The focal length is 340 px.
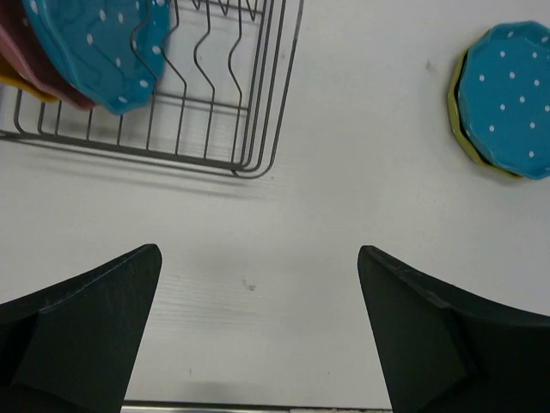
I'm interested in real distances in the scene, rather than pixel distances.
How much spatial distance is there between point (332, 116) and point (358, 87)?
0.05 meters

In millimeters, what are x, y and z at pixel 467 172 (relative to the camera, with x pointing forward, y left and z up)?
(429, -252, 50)

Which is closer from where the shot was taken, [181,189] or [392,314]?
[392,314]

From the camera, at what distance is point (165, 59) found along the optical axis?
357mm

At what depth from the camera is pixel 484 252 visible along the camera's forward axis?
1.429ft

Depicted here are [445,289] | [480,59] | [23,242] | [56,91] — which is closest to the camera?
[445,289]

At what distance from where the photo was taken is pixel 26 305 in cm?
8.0

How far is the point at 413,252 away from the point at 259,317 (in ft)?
0.68

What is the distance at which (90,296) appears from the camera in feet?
0.30

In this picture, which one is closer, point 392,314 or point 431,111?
point 392,314

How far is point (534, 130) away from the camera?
40.9cm

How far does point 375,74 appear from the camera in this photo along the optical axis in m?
0.41

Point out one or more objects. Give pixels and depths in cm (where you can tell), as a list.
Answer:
- orange-yellow plate (19, 86)
- pink plate (34, 72): 23.8 cm
- teal-blue plate (99, 44): 26.8 cm
- olive-yellow plate (454, 109): 40.3 cm

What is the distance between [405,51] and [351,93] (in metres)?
0.09

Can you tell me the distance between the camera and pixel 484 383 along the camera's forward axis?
0.211 feet

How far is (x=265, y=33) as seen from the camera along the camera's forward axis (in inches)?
15.15

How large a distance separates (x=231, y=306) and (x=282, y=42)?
0.31m

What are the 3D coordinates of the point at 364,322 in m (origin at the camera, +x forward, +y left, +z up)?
(0.412, -0.115, -0.136)
